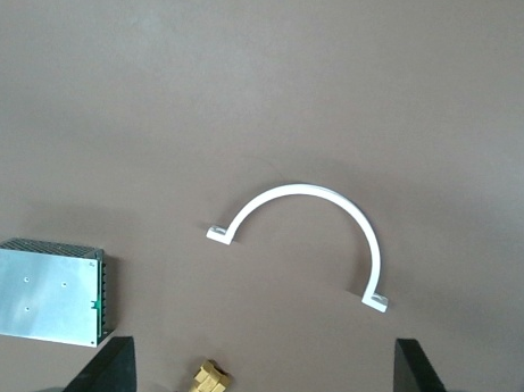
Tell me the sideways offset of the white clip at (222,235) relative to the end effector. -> Left 2.4 inches.
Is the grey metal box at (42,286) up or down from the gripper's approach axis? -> Down.
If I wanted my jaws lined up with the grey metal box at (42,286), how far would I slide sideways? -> Left 10.0 inches.
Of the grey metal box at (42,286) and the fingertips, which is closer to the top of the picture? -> The grey metal box at (42,286).
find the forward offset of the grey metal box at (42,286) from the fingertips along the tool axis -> 11.5 inches.
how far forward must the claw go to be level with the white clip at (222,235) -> 11.2 inches.
